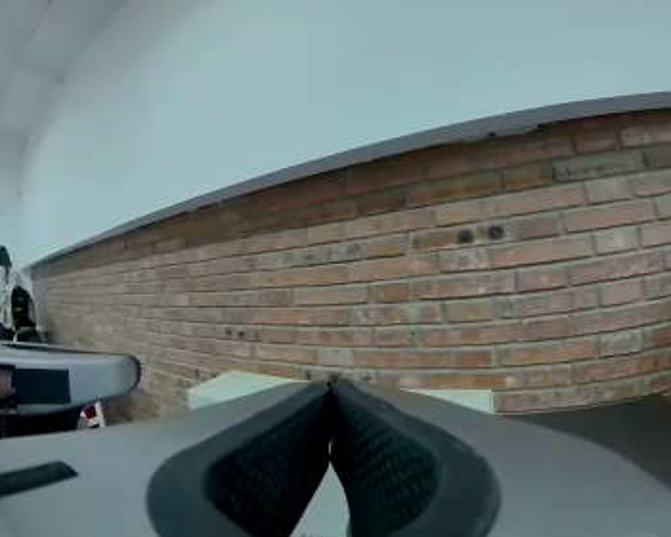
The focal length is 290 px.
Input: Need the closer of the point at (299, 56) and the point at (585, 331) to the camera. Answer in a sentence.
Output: The point at (585, 331) is closer.
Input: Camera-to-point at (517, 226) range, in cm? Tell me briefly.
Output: About 59.1 centimetres from the camera.
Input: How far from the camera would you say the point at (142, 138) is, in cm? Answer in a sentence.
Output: The depth is 98.9 centimetres.
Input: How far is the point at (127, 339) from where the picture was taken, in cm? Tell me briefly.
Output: Roughly 133.3 centimetres.
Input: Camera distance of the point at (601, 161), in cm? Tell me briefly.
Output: 48.8 centimetres or so.
